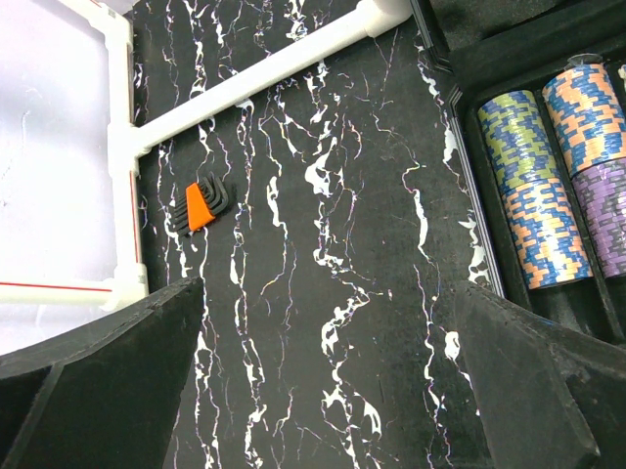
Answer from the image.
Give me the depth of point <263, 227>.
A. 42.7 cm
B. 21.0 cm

A

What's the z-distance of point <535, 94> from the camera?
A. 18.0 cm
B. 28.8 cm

B

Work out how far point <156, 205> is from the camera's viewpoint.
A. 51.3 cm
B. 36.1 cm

A

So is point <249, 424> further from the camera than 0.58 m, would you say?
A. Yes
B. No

B

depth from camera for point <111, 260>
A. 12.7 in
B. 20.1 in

B

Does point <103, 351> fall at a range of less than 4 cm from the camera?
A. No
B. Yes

A

